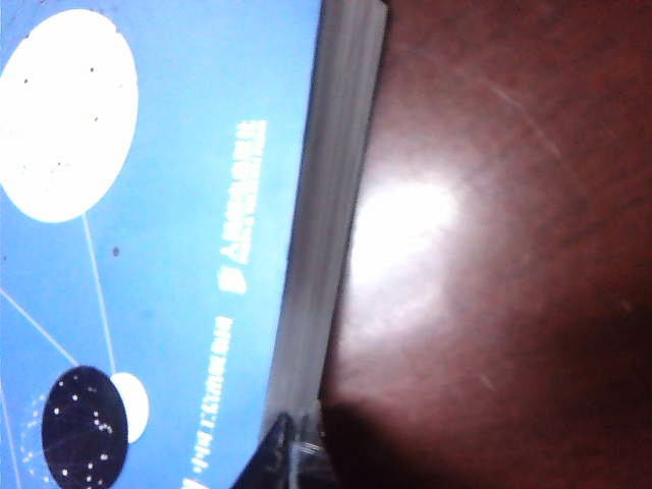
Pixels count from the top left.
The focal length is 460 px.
### where's the blue book at (161, 323) from the tool tip, lateral vertical and depth
Round it.
Left by 4 cm, then up by 0 cm, then forward by 3 cm.

### How far in front of the end effector tip, along its axis, is the blue cover at (225, 65)? Round it.
6 cm.

### Is the blue cover at (225, 65) right of the gripper or left of it?
Left.

### Based on the hand-eye camera, up or down to aim at the blue cover at (225, 65)?
Up.

